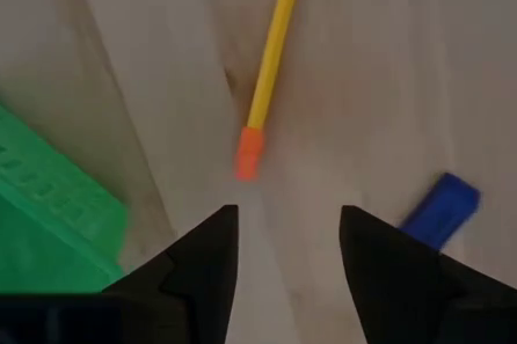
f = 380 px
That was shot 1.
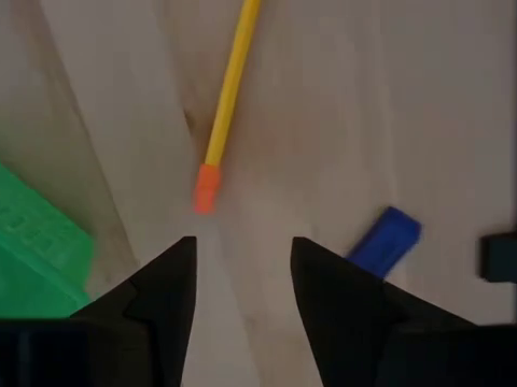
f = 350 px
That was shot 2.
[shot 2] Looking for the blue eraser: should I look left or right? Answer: right
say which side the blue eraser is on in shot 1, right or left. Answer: right
